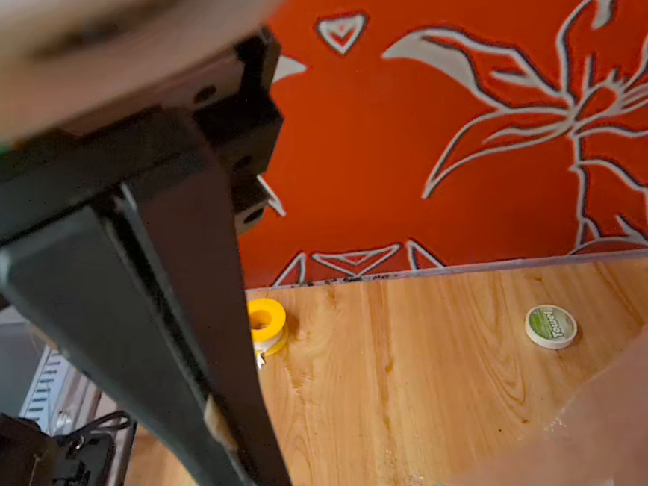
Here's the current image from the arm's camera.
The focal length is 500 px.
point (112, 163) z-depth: 4 inches
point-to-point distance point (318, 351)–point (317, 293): 3 inches
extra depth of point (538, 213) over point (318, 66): 5 inches
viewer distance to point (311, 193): 23 inches
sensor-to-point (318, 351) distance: 21 inches
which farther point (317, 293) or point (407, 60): point (317, 293)
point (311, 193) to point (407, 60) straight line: 7 inches
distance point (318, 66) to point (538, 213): 12 inches
